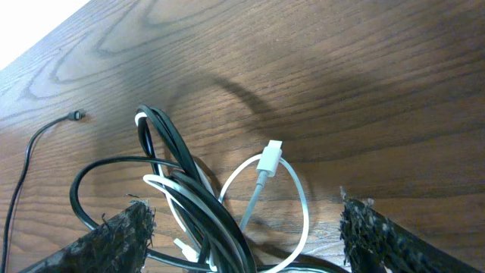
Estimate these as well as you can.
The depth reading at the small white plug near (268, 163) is 155mm.
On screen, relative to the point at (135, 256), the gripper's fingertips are higher.
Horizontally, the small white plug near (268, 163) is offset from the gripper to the right.
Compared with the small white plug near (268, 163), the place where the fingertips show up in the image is lower.
